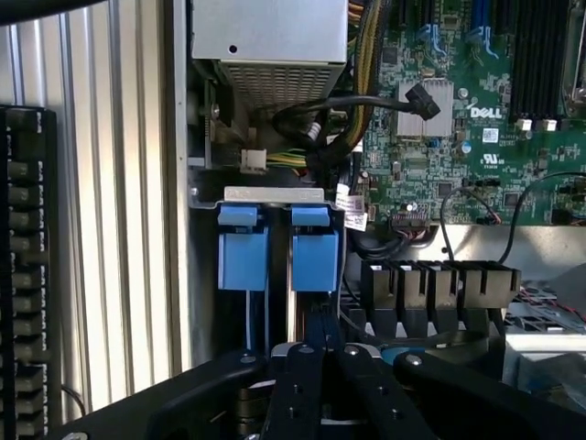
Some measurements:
The distance from the camera to the disk at x=316, y=262 is 16.6 cm.
Looking at pixel x=113, y=55 and pixel x=194, y=33, the one further back is pixel x=113, y=55.
The camera's distance to pixel x=263, y=237 comes out to 16.5 cm.
From the look of it, pixel x=290, y=200 is 16.2 cm from the camera.
From the lens, pixel x=72, y=38 is about 29.9 cm away.
